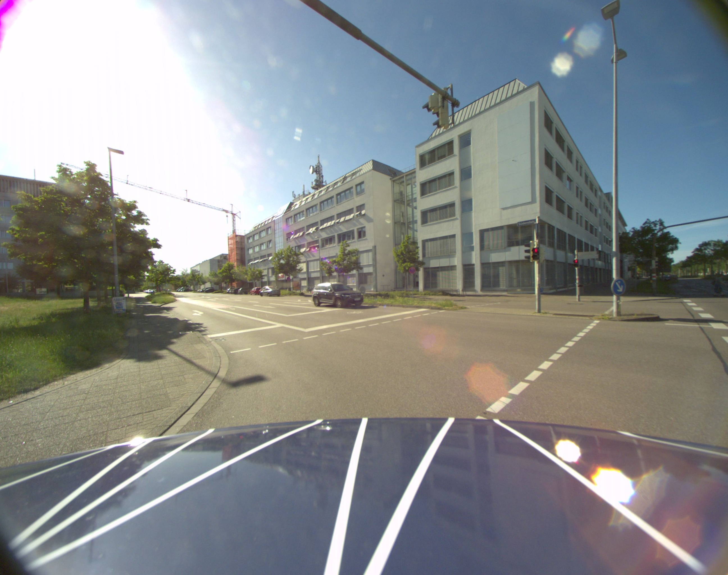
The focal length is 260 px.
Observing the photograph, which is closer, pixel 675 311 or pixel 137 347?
pixel 137 347

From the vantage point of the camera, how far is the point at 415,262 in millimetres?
28282

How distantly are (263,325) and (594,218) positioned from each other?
55.1 m

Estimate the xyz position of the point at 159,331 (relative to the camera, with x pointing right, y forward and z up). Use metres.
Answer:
(-8.39, 10.40, -1.66)

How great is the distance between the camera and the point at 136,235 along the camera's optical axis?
54.2ft

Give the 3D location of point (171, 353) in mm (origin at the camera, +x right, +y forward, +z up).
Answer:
(-5476, 7205, -1769)

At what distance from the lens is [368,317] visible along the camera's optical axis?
503 inches

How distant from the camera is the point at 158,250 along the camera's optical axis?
17.2 metres

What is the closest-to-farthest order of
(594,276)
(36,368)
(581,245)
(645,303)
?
(36,368)
(645,303)
(581,245)
(594,276)

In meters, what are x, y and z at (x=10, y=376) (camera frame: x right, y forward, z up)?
(-6.81, 4.90, -1.66)

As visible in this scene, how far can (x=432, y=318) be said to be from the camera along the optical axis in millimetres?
11670

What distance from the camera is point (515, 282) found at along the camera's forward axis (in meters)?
25.1

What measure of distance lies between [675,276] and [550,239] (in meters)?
68.0

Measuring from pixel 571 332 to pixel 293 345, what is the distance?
335 inches

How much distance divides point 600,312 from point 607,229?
62.8m

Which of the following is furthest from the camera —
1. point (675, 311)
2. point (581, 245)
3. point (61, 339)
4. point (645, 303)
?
point (581, 245)

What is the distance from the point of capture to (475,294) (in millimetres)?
26763

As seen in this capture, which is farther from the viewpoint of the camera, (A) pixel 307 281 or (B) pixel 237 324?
(A) pixel 307 281

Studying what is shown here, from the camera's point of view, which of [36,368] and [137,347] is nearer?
[36,368]

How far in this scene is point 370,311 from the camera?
15.1m

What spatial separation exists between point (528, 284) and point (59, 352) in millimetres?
30120

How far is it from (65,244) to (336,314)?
14.2 m

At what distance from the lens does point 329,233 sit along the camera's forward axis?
155 ft
